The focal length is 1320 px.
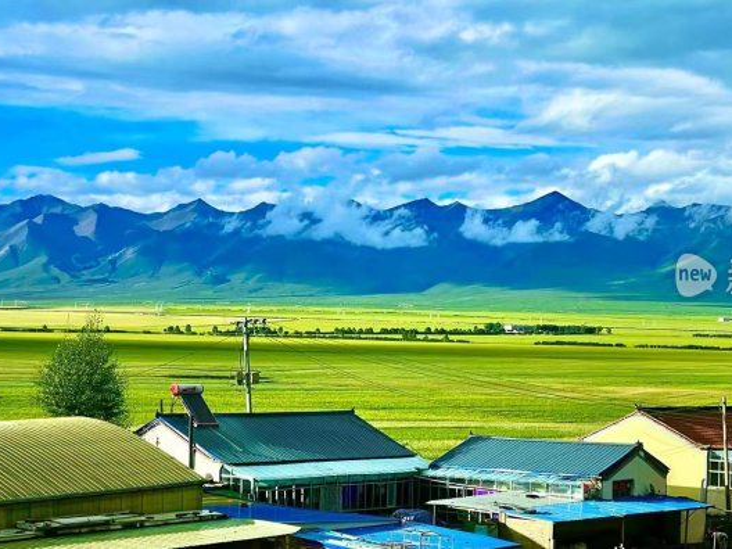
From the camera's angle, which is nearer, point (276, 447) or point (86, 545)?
point (86, 545)

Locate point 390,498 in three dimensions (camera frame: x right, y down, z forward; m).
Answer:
(0.98, 9.02, 53.14)

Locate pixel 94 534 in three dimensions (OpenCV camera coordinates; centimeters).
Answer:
(-765, 735, 3769)

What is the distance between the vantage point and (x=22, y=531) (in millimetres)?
37116

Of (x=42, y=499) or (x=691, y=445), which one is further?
(x=691, y=445)

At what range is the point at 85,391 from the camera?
70.4 m

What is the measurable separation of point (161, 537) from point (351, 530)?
6.84 metres

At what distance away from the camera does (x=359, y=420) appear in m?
58.7

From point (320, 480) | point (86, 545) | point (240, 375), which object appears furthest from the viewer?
point (240, 375)

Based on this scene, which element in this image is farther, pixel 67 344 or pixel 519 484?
pixel 67 344

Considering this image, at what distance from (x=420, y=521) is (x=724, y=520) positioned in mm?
13072

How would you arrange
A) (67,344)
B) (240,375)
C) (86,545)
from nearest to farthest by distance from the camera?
1. (86,545)
2. (240,375)
3. (67,344)

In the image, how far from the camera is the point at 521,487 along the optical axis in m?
51.1

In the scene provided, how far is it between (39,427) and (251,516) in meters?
7.59

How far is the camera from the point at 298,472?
167ft

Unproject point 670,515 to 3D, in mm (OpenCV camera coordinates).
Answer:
(11691, 9250, 50222)

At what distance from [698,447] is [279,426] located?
18.2 m

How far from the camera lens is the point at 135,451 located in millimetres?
43215

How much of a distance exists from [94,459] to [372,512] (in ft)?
46.7

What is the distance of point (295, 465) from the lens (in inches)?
2044

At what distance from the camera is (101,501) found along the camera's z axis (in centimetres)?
3970

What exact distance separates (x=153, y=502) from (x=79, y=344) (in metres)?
33.8

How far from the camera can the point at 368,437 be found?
186 ft
